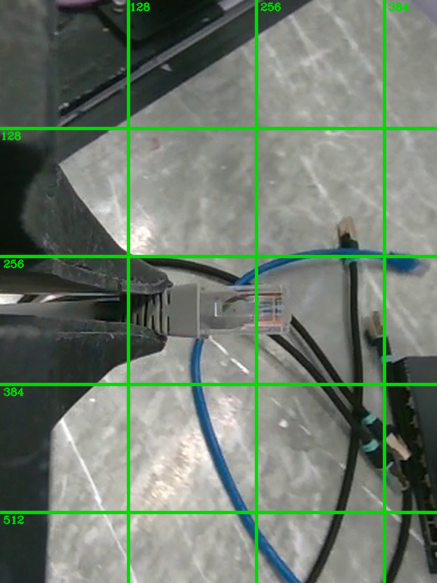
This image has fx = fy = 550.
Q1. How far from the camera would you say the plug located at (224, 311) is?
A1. 132 millimetres

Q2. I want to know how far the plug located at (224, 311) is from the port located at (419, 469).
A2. 325 millimetres

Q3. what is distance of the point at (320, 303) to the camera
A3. 445 millimetres

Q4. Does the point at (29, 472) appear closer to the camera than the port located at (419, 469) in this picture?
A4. Yes

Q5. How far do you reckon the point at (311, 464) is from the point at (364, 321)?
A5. 131 millimetres

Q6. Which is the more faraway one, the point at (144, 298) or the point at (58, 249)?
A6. The point at (144, 298)

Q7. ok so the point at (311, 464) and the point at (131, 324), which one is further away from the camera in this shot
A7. The point at (311, 464)

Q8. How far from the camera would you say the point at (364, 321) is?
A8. 452 millimetres

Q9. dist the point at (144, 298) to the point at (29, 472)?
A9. 94 millimetres

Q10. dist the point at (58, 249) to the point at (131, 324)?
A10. 43 millimetres

